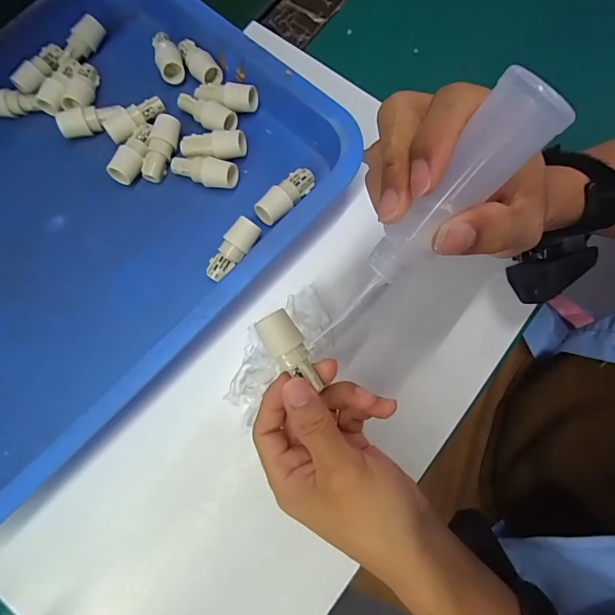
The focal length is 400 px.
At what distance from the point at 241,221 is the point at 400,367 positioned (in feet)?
0.552

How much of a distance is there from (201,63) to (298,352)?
0.926 ft

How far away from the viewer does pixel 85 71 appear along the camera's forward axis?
0.362 meters

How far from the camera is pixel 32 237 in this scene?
34.0 cm

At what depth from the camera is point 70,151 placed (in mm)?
351

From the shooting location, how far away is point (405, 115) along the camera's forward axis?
0.166 metres

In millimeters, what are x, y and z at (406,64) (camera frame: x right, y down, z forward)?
(102, -248, 407)

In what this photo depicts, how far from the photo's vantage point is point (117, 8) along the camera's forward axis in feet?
1.272

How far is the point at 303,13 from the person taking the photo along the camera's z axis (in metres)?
0.379

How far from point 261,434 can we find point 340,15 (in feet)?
1.252

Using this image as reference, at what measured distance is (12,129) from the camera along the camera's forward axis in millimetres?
366

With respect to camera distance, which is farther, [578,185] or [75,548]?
[75,548]

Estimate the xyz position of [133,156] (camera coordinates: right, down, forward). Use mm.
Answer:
(-142, -123, 325)

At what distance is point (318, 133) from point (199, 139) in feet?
0.326

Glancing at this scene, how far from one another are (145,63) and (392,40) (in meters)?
0.237

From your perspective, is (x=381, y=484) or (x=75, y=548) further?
(x=75, y=548)

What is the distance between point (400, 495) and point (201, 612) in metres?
0.202

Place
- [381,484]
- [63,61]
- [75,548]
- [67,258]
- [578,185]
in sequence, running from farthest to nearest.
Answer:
[63,61], [67,258], [75,548], [578,185], [381,484]

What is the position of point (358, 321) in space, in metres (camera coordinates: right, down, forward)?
(0.041, 0.012, 0.321)

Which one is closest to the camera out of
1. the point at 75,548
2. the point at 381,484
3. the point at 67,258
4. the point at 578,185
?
the point at 381,484

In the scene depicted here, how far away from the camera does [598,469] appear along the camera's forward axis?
0.997ft

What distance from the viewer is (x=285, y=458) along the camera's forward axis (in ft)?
0.753

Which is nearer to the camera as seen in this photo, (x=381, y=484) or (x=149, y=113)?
(x=381, y=484)
